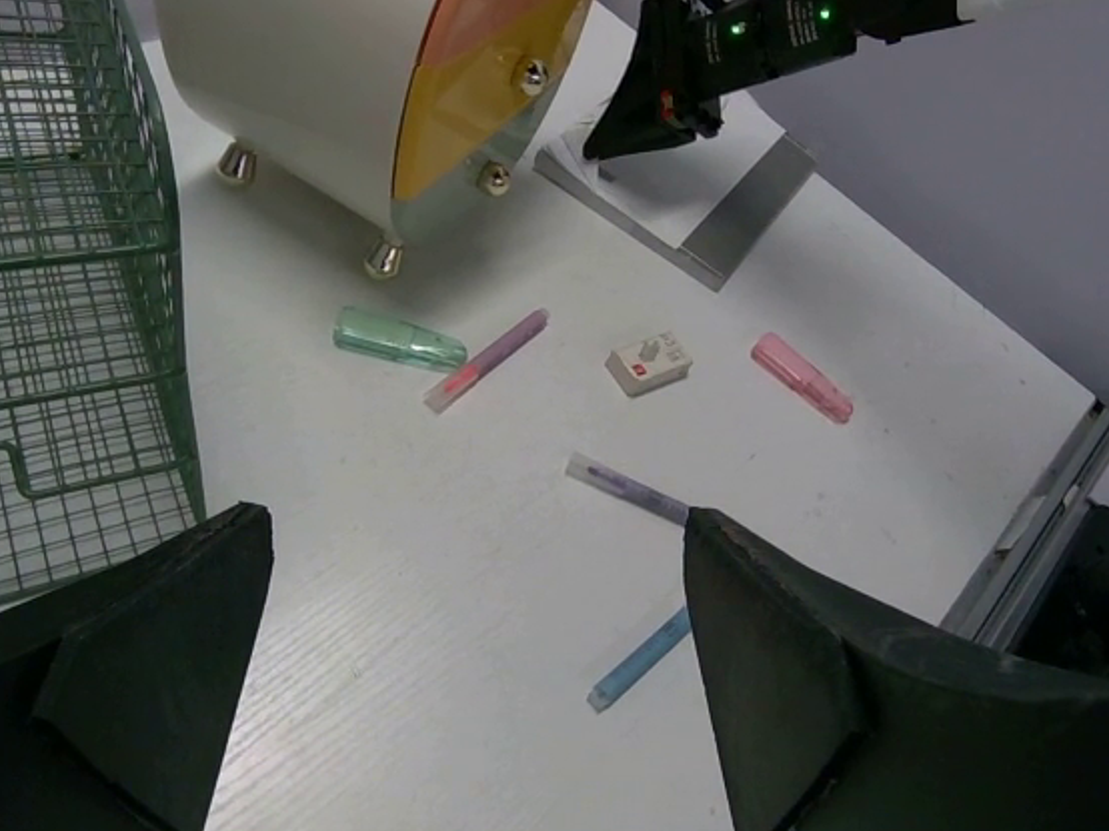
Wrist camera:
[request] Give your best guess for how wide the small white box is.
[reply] ~3.4cm.
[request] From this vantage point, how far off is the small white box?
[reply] ~53.7cm.
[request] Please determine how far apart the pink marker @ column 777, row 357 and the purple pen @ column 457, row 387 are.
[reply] ~25.1cm.
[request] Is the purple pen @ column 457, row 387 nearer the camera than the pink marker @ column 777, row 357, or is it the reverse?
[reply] The purple pen.
